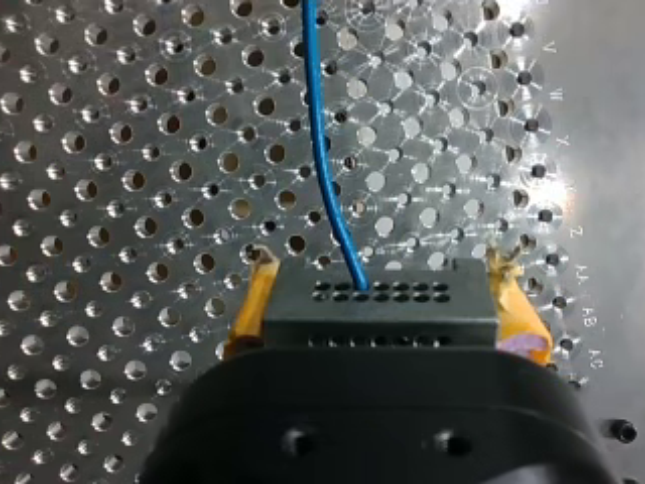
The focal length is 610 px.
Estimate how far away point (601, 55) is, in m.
0.28
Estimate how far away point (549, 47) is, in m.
0.27
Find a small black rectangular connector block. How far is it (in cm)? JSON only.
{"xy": [424, 307], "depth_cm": 10.9}
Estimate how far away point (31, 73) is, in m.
0.26
